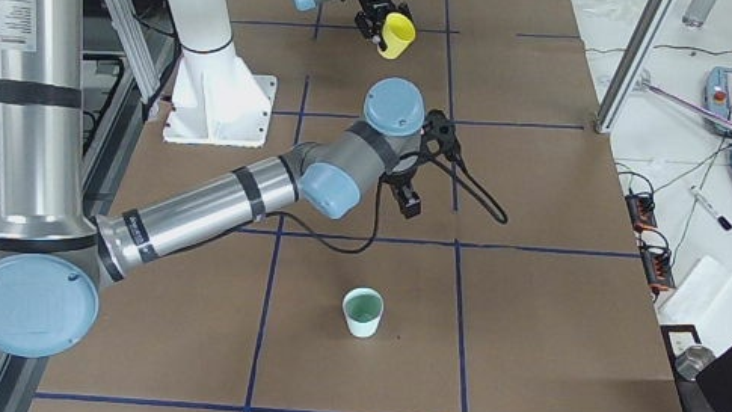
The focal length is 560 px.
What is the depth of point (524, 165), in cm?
137.9
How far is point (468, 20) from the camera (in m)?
1.727
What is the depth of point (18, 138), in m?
0.563
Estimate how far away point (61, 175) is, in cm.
58.5
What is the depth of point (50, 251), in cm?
57.2
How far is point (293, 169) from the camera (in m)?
0.814
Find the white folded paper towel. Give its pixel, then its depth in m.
(708, 282), 1.281 m
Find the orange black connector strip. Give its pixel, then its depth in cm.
(658, 263), 128.4 cm
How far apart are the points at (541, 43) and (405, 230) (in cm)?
82.7
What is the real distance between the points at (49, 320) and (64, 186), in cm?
14.2
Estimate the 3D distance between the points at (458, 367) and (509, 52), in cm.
102.3
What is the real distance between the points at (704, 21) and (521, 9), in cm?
64.4
